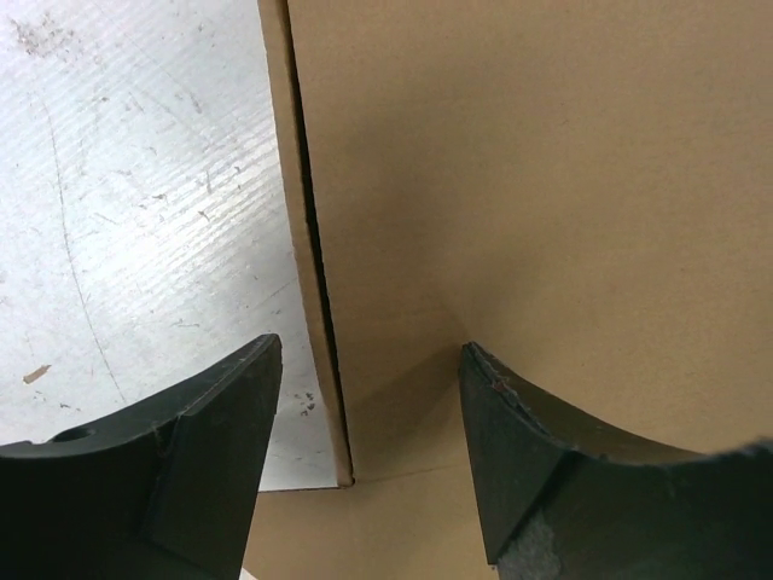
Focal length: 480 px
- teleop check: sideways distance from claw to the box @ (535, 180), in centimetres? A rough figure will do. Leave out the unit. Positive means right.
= 5
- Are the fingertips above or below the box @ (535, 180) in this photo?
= below
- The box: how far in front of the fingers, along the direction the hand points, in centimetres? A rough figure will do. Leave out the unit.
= 4
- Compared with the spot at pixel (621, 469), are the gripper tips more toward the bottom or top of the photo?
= top
